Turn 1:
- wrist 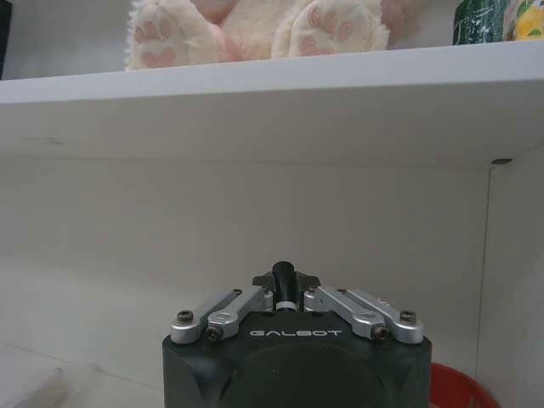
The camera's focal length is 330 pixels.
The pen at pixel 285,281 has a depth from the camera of 20.2 cm.
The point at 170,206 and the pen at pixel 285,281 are 30.7 cm apart.
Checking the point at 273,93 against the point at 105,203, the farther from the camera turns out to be the point at 105,203.
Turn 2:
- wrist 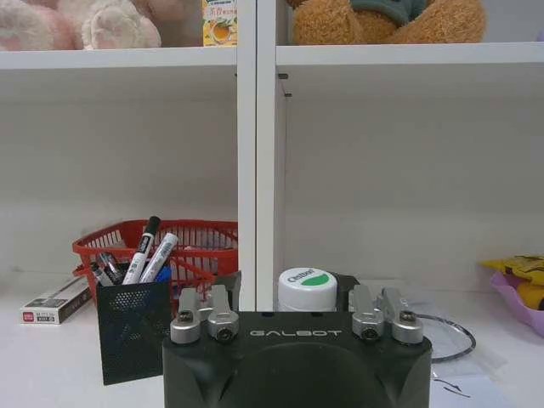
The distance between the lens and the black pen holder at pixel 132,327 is 34.6 cm.
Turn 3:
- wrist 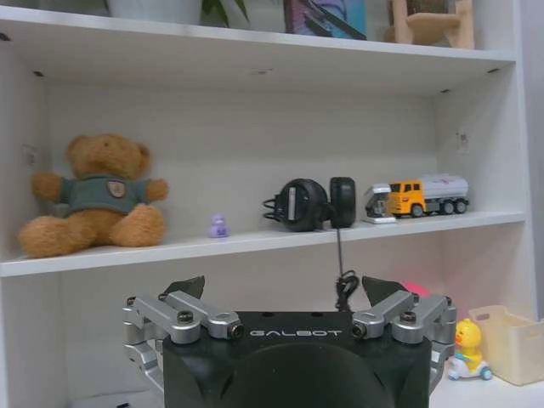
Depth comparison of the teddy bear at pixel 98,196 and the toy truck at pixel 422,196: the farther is the toy truck.
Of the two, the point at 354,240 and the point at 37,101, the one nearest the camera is the point at 37,101.
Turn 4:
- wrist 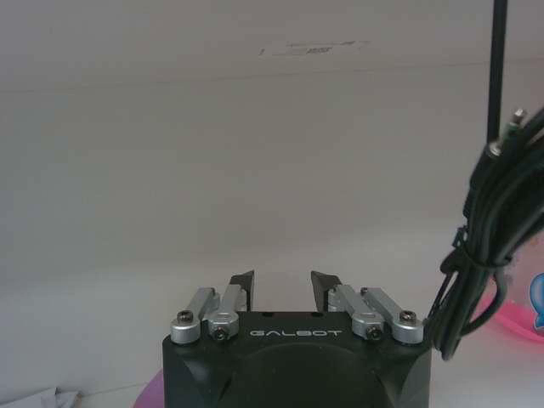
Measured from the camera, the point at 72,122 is 34.3 cm away.
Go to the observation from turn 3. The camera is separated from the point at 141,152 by 67.5 cm.
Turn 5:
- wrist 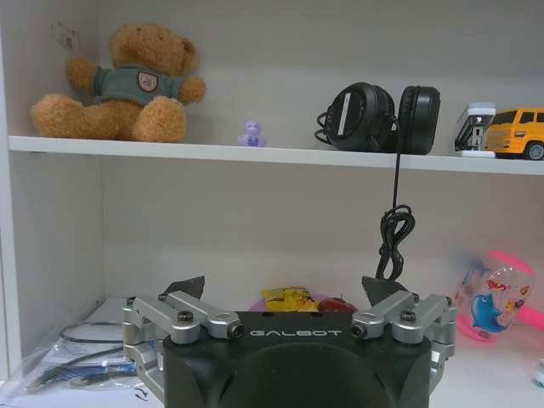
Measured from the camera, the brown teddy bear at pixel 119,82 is 52.0 cm away.
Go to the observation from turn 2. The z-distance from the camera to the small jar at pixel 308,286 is 17.1 cm.
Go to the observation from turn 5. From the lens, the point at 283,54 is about 62.8 cm away.
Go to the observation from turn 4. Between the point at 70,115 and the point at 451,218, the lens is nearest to the point at 70,115.
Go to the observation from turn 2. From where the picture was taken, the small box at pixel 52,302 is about 47.9 cm away.
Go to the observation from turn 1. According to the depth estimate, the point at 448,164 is 33.2 cm from the camera.
